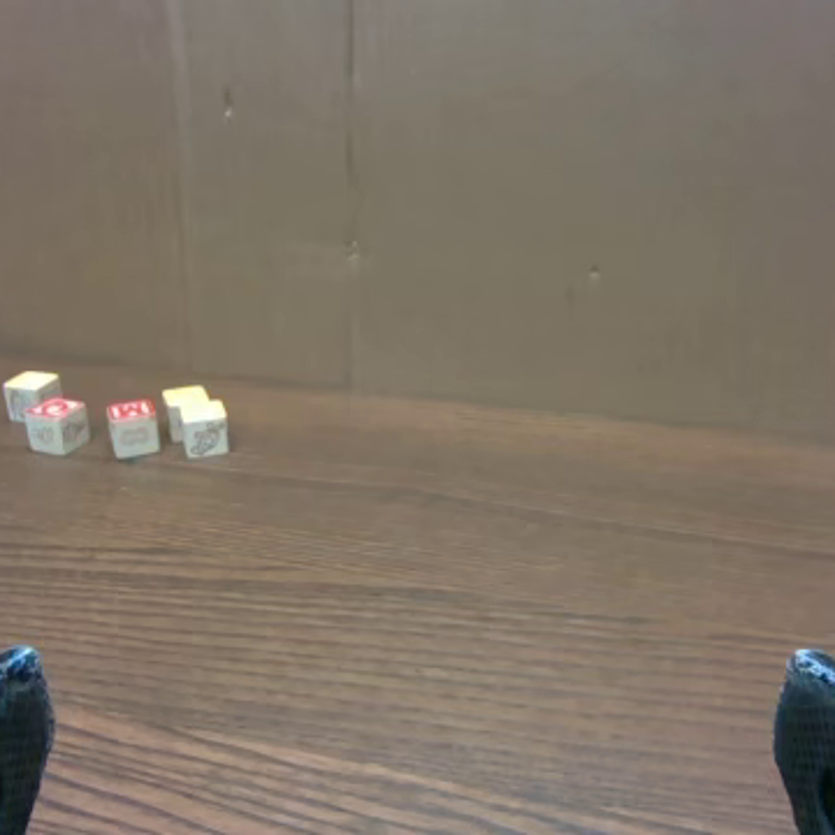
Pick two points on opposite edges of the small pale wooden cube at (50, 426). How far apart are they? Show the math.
True size ≈ 4.2 cm
Opposite edges: (26, 426), (89, 426)
Apparent size = 89 − 26 = 63 px
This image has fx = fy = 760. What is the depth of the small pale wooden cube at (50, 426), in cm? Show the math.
Depth = focal length × true size / apparent size = 760 × 4.2 / 63 = 50.7 cm
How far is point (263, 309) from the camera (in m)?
0.64
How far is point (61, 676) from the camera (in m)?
0.35
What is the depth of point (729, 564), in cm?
44.0
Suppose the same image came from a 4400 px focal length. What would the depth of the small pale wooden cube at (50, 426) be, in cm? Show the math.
Depth = focal length × true size / apparent size = 4400 × 4.2 / 63 = 293.3 cm
